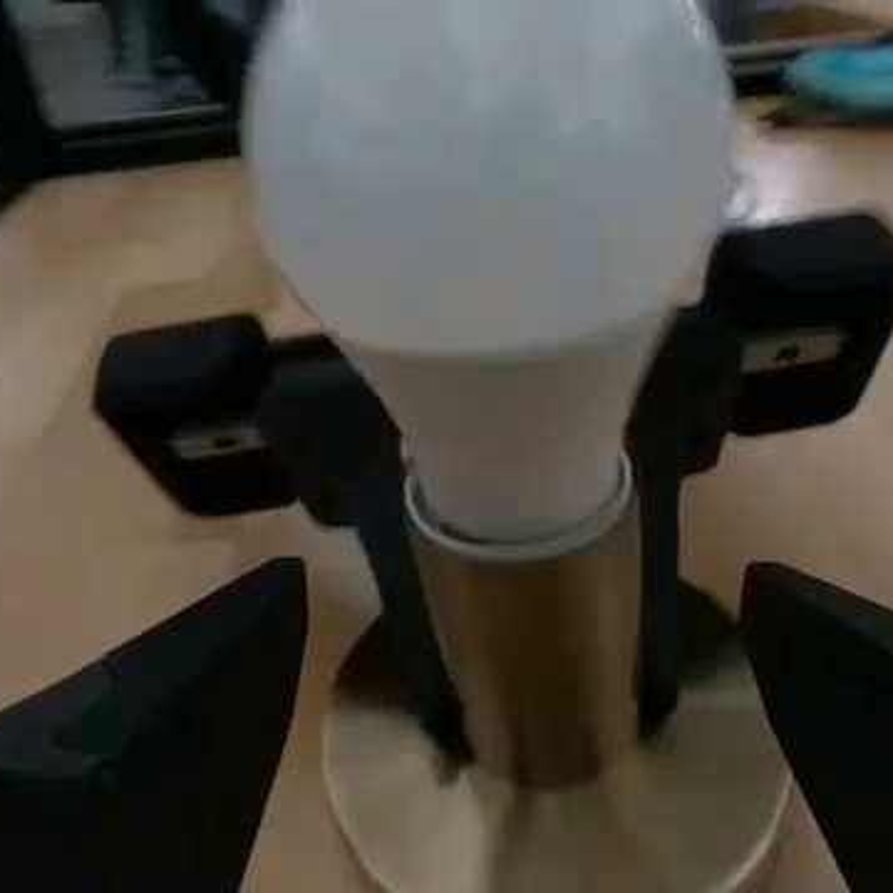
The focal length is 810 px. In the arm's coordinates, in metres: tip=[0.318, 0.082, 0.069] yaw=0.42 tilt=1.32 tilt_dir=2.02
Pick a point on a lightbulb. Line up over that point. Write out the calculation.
Lightbulb: pixel (489, 224)
Going straight down, the gripper lands at: (547, 874)
Gap right in the image ≈ 0.000 m
Gap up in the image ≈ 0.005 m
Image right, in the arm's axes = (cos(yaw), sin(yaw)) = (cos(0.42), sin(0.42)) = (0.913, 0.408)
Image up, in the arm's axes = (-sin(yaw), cos(yaw)) = (-0.408, 0.913)
Move = gap right · image right + gap up · image up = 0.000 · (0.913, 0.408) + 0.005 · (-0.408, 0.913) = (-0.002, 0.005) m
New position = tip + move = (0.318, 0.082) + (-0.002, 0.005) = (0.316, 0.087) m
Length of the move = √((-0.002)² + 0.005²) = 0.005 m
Already lined up (within 0.02 m)? 0.005 < 0.02, so yes
